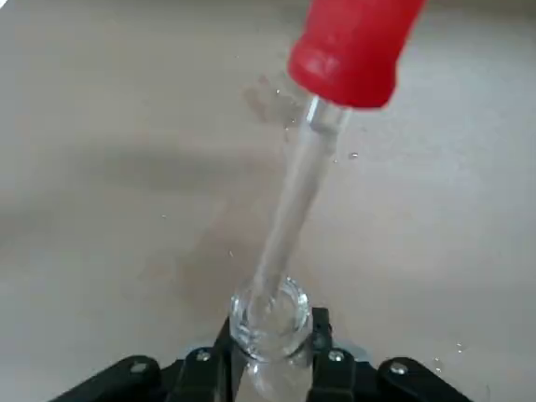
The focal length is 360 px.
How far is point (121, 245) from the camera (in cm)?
29.8
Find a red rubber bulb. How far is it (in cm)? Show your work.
Location: (345, 55)
Opposite edges: (308, 15), (401, 48)
Span in the image = √((401 - 308)² + (48 - 15)²) = 99 px
Physical span ≈ 1.9 cm
Distance from the camera = focal length · physical span / span in the image = 360 · 1.9 / 99 = 6.9 cm
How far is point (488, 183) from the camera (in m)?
0.33
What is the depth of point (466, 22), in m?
0.42
